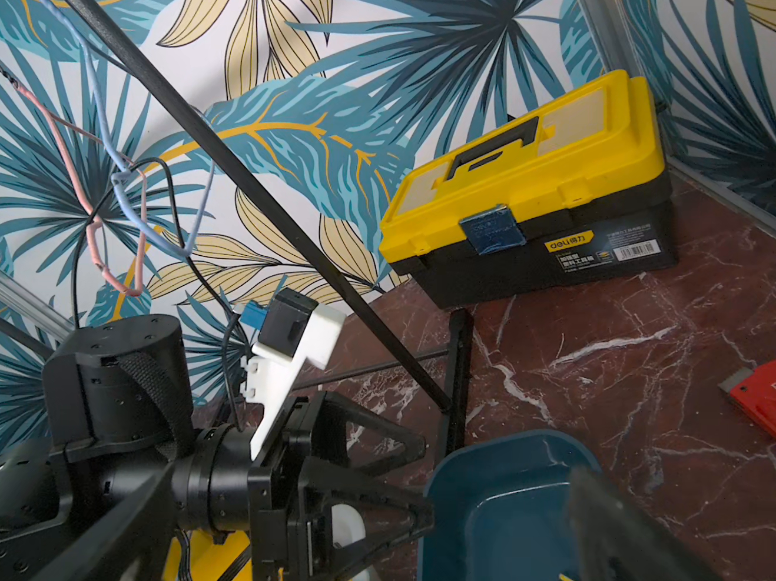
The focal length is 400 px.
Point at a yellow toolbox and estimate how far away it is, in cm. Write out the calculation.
Pixel: (543, 207)
Opposite edges: (381, 222), (664, 164)
Apparent size = √((664 - 381)² + (222 - 164)²) = 289 px
Physical size ≈ 34.3 cm
Depth = focal length × physical size / apparent size = 400 × 34.3 / 289 = 47.5 cm
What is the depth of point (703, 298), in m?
0.412
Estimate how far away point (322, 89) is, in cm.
66.6
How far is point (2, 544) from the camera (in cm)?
20.1
